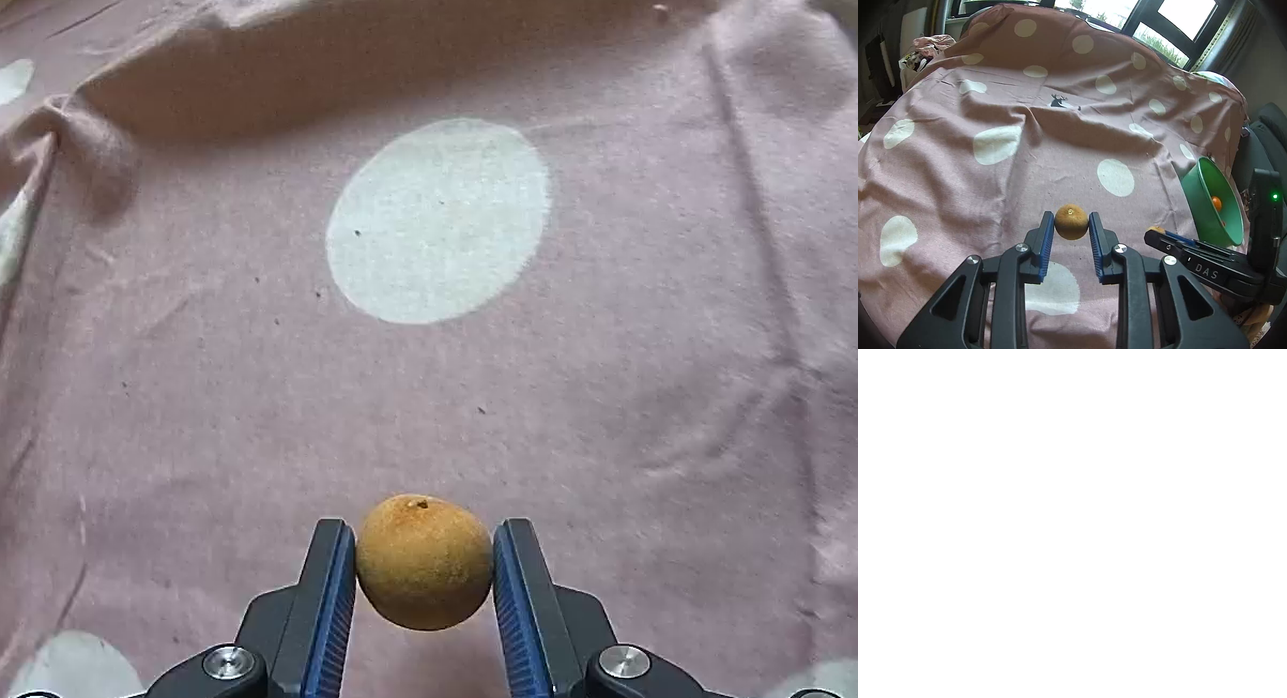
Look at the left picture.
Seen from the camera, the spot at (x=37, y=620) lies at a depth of 175 millimetres.
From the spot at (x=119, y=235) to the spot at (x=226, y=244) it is 56 millimetres.
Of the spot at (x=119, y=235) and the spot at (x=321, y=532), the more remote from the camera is the spot at (x=119, y=235).
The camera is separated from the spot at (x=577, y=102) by 184 millimetres.
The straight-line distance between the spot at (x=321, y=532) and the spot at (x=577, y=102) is 143 millimetres.
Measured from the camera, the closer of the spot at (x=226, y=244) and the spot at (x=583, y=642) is the spot at (x=583, y=642).
